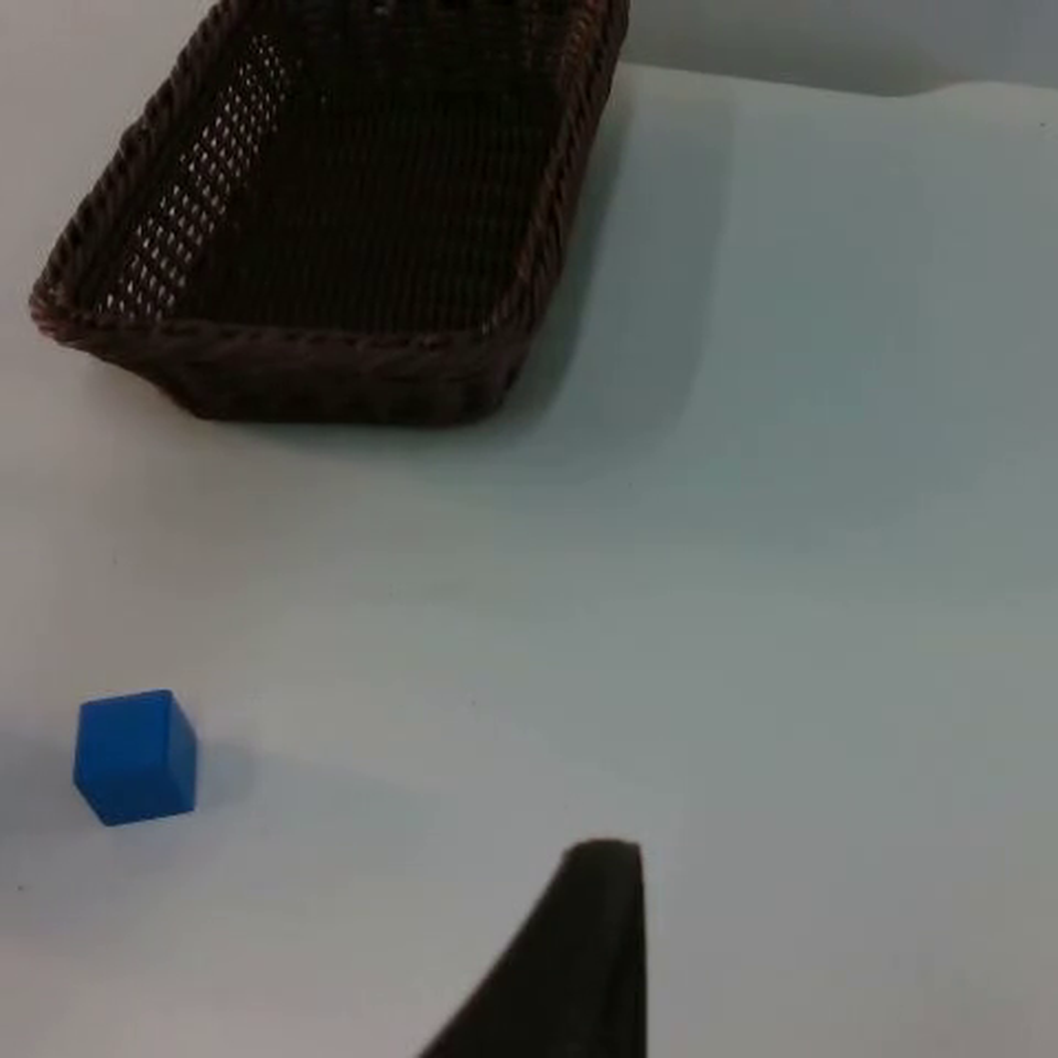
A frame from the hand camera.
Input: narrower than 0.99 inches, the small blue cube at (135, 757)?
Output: No
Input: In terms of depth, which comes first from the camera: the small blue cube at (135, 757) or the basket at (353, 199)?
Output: The small blue cube
